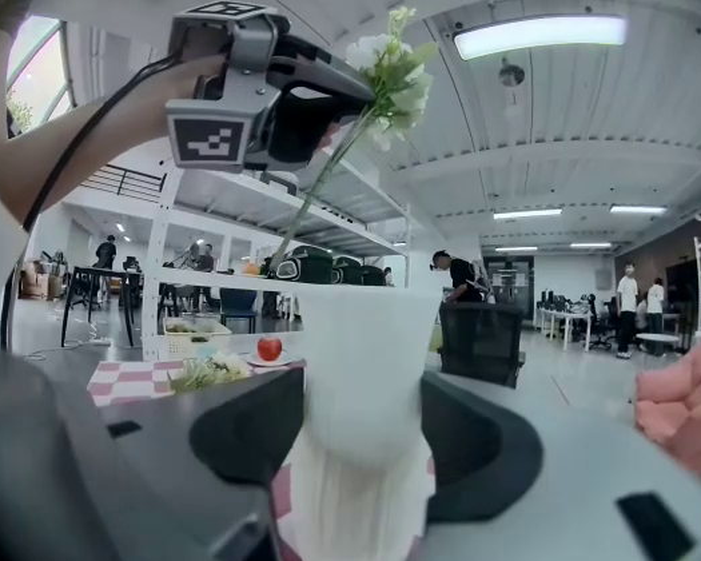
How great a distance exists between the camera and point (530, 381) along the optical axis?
68.80 inches

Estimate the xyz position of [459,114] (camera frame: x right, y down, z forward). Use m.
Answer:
(1.098, -1.717, 1.538)

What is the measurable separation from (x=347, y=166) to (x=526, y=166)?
2.677 metres

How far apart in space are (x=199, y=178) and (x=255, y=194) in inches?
9.88

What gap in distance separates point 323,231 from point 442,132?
188.1 centimetres

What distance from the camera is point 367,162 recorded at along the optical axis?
2.252 metres

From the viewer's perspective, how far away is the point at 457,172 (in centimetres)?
253.8

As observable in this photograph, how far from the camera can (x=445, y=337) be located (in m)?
1.141

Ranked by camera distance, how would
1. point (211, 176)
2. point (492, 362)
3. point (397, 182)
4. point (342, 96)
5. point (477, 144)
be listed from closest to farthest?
point (342, 96), point (211, 176), point (492, 362), point (477, 144), point (397, 182)

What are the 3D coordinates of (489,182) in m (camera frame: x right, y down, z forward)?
(2.177, -1.561, 2.577)

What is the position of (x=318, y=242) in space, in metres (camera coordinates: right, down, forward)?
(-0.285, -0.335, 1.755)

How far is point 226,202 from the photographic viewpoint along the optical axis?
946 millimetres

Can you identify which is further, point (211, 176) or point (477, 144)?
point (477, 144)

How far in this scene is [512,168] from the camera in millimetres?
1921

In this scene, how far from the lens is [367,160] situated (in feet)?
7.357

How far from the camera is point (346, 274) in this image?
1.514 m

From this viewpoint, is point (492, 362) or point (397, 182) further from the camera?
point (397, 182)

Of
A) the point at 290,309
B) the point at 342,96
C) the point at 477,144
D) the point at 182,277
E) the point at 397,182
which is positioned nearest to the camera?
the point at 342,96

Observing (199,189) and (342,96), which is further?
(199,189)

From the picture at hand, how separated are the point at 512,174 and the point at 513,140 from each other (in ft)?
1.841

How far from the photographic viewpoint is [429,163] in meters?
2.410

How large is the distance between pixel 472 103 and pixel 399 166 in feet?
4.429

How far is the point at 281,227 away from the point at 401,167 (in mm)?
2190
